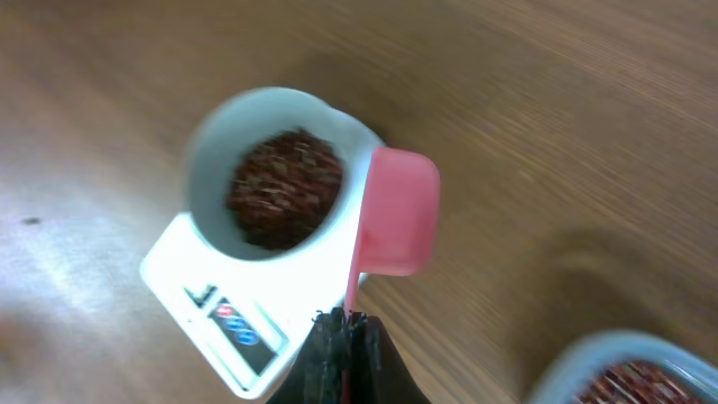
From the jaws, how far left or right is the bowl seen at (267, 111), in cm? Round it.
Approximately 7 cm to the left.
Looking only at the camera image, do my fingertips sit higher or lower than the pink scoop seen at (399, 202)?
The fingertips are lower in the camera image.
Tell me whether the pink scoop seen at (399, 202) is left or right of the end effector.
Right, as far as I can tell.
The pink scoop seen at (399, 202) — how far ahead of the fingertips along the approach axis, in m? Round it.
About 0.03 m, forward only.
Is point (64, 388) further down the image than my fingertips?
Yes.
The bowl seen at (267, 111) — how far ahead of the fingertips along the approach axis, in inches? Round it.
Estimated 8 in.
